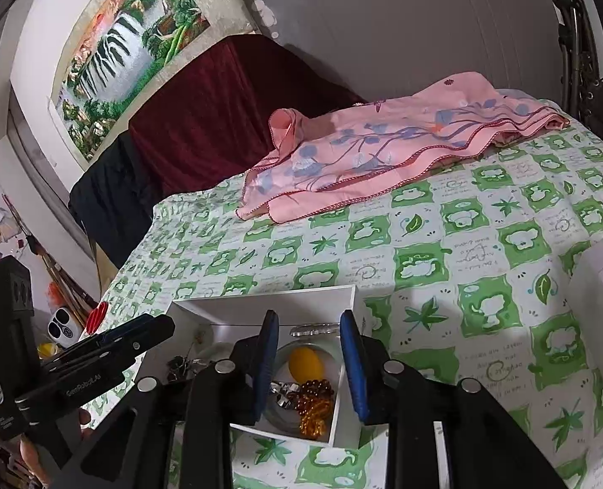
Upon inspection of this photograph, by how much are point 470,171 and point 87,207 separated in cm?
119.7

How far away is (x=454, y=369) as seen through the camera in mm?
121

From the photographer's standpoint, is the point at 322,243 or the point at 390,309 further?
the point at 322,243

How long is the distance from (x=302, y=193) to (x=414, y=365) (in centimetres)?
23.1

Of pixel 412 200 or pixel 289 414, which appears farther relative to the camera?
pixel 412 200

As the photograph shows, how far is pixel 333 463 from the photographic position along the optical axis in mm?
111

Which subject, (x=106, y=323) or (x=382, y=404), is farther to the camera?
(x=106, y=323)

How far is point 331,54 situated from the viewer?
500 mm

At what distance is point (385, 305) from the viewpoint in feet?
0.59

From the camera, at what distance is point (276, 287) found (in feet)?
0.81

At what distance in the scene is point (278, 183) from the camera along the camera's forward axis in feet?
1.28

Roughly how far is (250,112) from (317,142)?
14.9 centimetres

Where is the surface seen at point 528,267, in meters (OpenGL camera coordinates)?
(0.166, -0.015, -0.136)

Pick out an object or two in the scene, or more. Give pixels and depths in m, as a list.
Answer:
- yellow stone pendant (305, 364): 0.158 m
- pink floral scarf (395, 148): 0.293 m
- white open box (269, 301): 0.183 m

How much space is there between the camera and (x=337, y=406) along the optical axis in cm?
10.2

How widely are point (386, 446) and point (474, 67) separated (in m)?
0.71

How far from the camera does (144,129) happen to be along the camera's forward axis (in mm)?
534

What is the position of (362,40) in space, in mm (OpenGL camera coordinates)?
(137, 479, -455)
